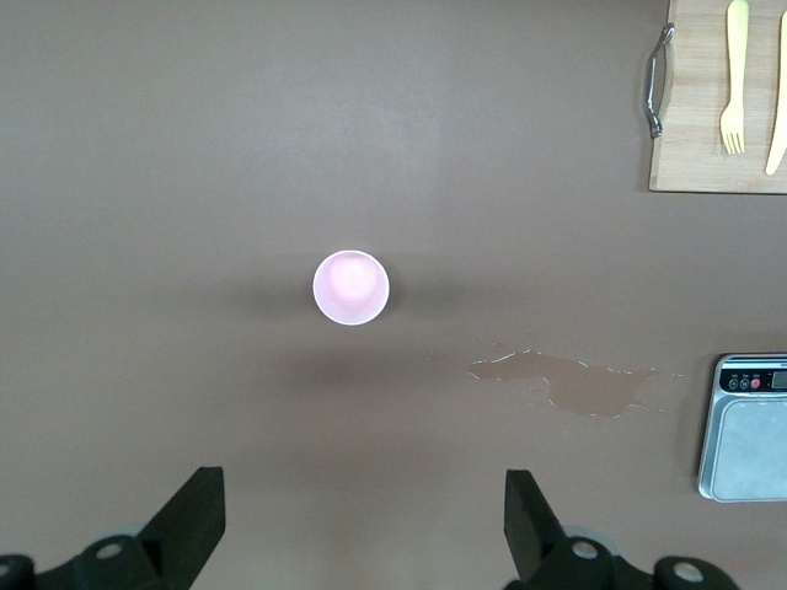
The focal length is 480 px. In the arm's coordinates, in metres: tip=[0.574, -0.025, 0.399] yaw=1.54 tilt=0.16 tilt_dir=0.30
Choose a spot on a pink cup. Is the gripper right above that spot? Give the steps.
Pink cup: pixel (351, 282)
Going straight down, the gripper lands at: (369, 271)
Offset right in the image ≈ -0.022 m
Offset up in the image ≈ -0.012 m
Image right, in the arm's axes = (cos(yaw), sin(yaw)) = (cos(1.54), sin(1.54)) = (0.031, 1.000)
Image up, in the arm's axes = (-sin(yaw), cos(yaw)) = (-1.000, 0.031)
Move = offset right * image right + offset up * image up = -0.022 * (0.031, 1.000) + (-0.012) * (-1.000, 0.031) = (0.011, -0.022) m
Target = tip + move = (0.574, -0.025) + (0.011, -0.022) = (0.585, -0.047) m
Distance to move = sqrt(0.011^2 + (-0.022)^2) = 0.025 m
Lined up (within 0.02 m)? 0.025 >= 0.02, so no
